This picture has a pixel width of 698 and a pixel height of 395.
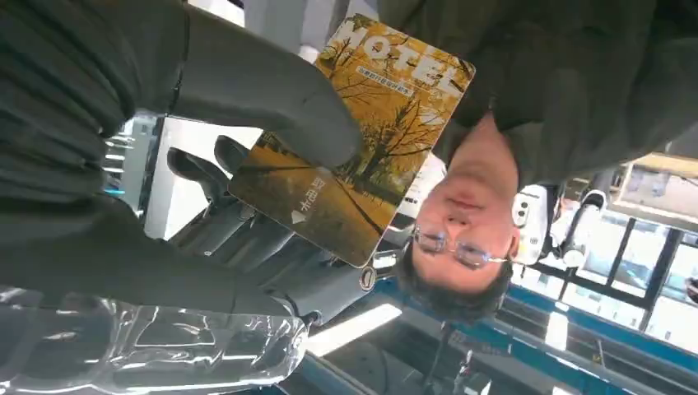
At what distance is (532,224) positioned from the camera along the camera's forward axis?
5.535 ft

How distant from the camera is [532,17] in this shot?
54.8 centimetres

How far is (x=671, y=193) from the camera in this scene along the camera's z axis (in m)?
2.058

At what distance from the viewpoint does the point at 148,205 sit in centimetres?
348.0

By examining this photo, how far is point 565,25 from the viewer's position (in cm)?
52.8

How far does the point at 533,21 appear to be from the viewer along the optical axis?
0.548 metres

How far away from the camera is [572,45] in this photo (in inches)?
20.79

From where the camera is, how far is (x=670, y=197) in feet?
6.769

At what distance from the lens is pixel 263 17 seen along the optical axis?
1.298m
